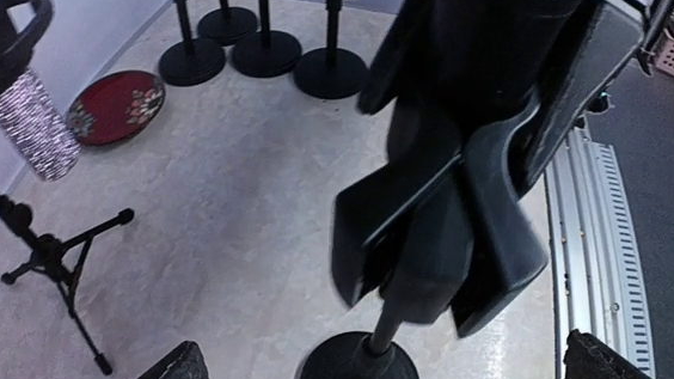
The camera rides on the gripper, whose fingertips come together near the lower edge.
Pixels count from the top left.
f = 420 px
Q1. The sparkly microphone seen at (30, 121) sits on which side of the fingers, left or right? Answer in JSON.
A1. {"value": "left"}

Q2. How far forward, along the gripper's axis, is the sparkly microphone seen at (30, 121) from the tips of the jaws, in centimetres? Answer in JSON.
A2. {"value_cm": 11.4}

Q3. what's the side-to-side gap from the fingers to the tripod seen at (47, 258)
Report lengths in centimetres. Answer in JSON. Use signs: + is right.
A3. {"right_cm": -31.6}

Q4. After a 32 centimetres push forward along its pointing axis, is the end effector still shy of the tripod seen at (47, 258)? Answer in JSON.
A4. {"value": false}

